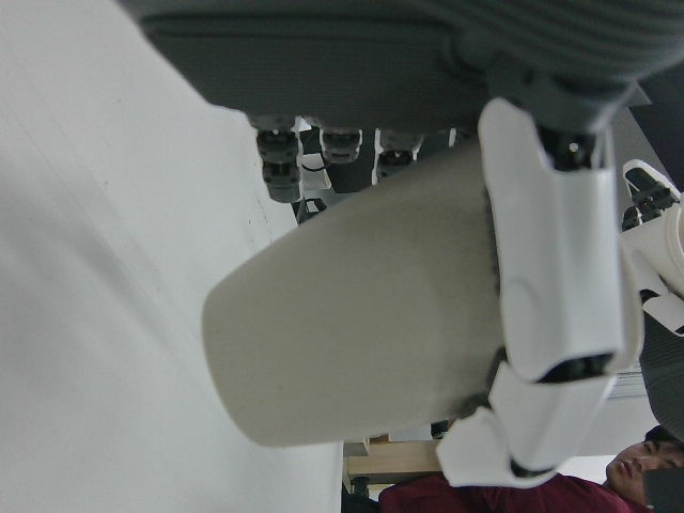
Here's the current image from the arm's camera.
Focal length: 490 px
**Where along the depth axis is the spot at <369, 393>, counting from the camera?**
Somewhere near 0.11 metres.

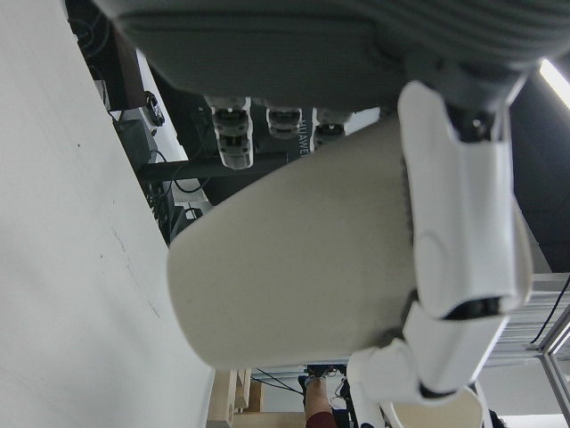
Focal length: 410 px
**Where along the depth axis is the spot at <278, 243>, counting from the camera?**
Somewhere near 0.11 metres.

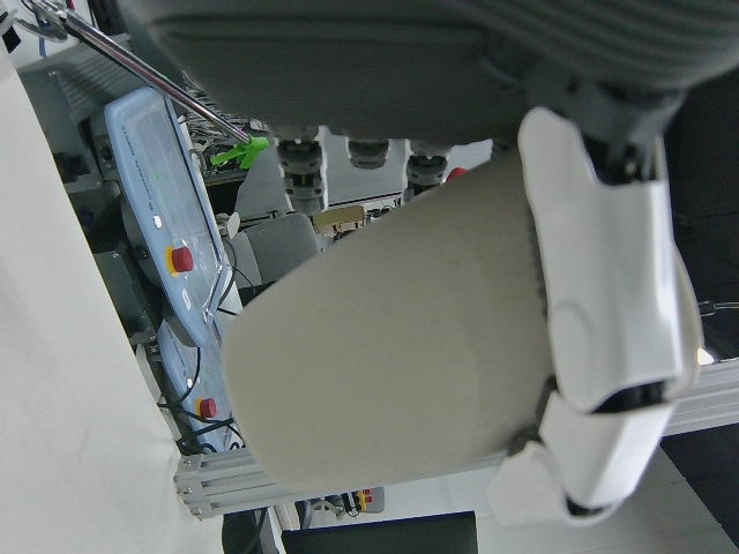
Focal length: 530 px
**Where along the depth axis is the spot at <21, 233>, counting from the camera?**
Somewhere near 0.37 metres.

